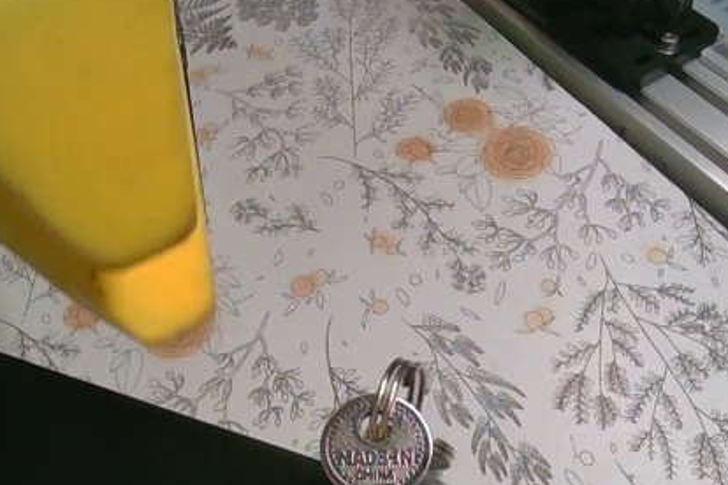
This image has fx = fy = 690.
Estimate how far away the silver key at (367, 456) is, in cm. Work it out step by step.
Physical size ≈ 1.6 cm
Edge pixels: (322, 456), (431, 456)
Size in the image = 431 - 322 = 109 px
Depth = focal length · physical size / size in the image = 690 · 1.6 / 109 = 10.1 cm
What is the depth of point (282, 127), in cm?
41.5
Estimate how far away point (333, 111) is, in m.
0.415
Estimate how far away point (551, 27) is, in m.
0.420
